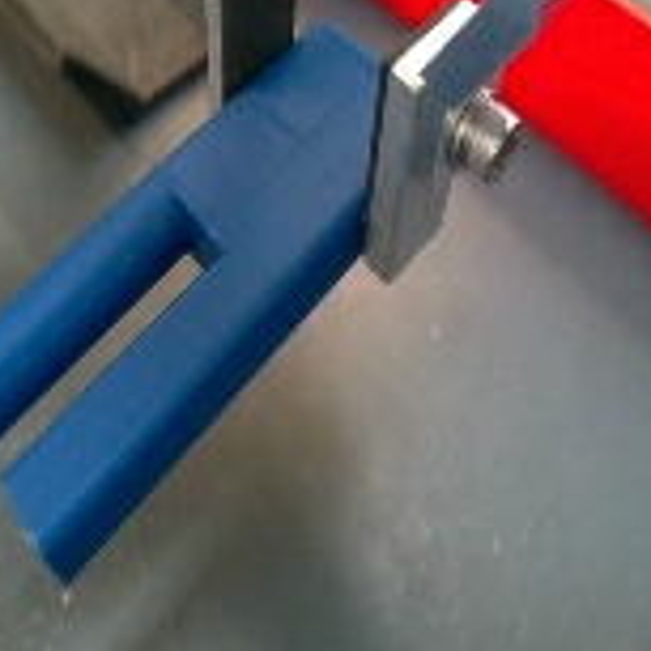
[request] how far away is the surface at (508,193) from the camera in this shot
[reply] 23.7 centimetres
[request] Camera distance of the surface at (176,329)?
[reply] 12.7 centimetres
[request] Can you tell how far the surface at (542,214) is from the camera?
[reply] 23.4 centimetres
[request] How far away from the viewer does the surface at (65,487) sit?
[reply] 11.4 centimetres
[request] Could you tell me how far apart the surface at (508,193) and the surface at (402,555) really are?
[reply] 10.9 centimetres
